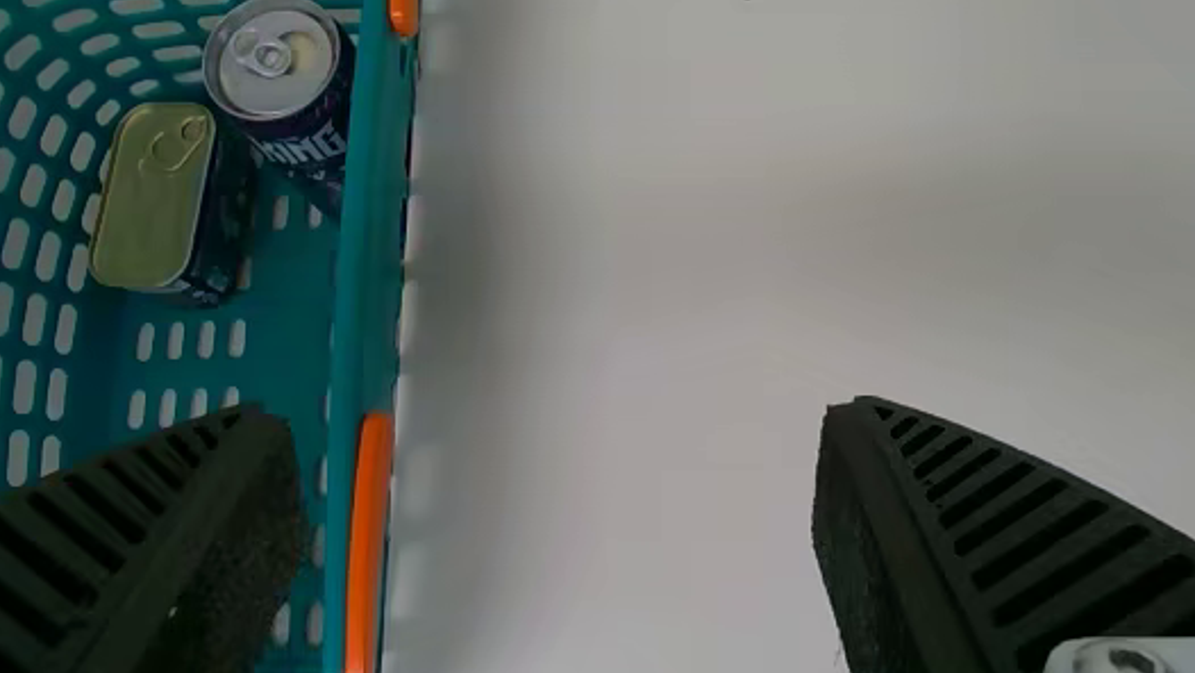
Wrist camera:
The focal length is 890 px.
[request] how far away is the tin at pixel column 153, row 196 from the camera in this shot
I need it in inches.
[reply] 17.5 in.
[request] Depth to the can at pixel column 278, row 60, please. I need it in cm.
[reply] 33.6 cm.
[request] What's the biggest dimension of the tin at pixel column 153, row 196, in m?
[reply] 0.102 m.
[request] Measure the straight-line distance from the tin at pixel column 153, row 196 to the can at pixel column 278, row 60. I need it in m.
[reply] 0.156 m.
